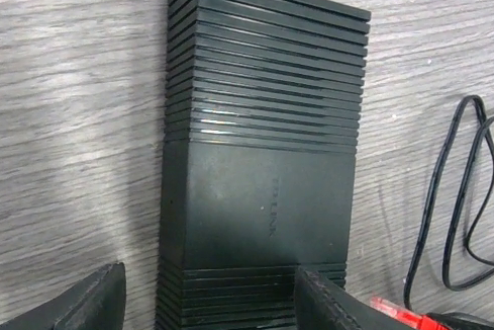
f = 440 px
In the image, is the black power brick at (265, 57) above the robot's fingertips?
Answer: yes
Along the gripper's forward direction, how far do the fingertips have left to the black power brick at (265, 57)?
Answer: ~1.8 in
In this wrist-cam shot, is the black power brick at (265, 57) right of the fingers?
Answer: yes
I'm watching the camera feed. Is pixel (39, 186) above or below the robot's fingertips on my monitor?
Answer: above
